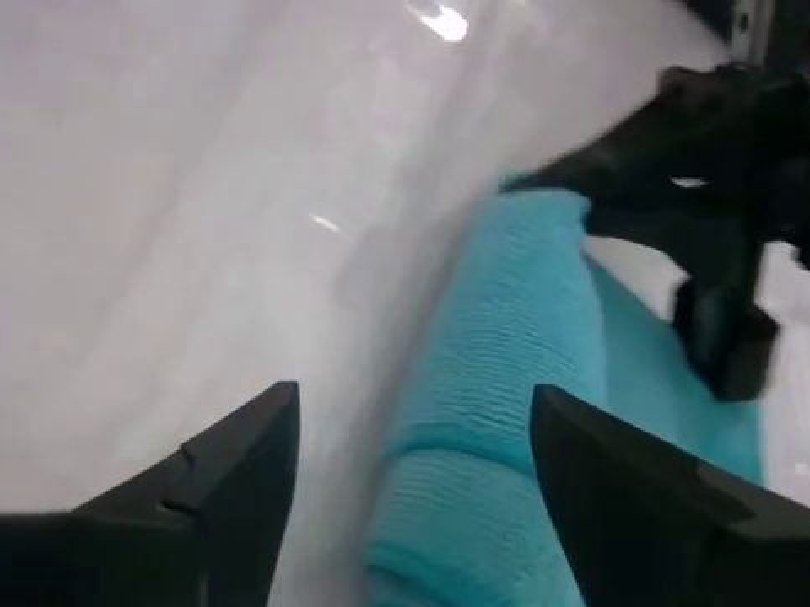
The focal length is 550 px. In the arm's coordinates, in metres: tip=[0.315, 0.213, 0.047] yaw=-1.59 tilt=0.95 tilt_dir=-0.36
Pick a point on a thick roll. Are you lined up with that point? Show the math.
Thick roll: at (500, 405)
Spot straight below the gripper: (310, 463)
Error right in the image ≈ 0.040 m
Error up in the image ≈ 0.012 m
Image right, in the arm's axes = (cos(yaw), sin(yaw)) = (cos(-1.59), sin(-1.59)) = (-0.019, -1.000)
Image up, in the arm's axes = (-sin(yaw), cos(yaw)) = (1.000, -0.019)
Move = error right · image right + error up · image up = 0.040 · (-0.019, -1.000) + 0.012 · (1.000, -0.019) = (0.011, -0.040) m
New position = tip + move = (0.315, 0.213) + (0.011, -0.040) = (0.326, 0.173) m
Length of the move = √(0.011² + (-0.040)²) = 0.041 m
Lined up (within 0.02 m)? 0.041 ≥ 0.02, so no
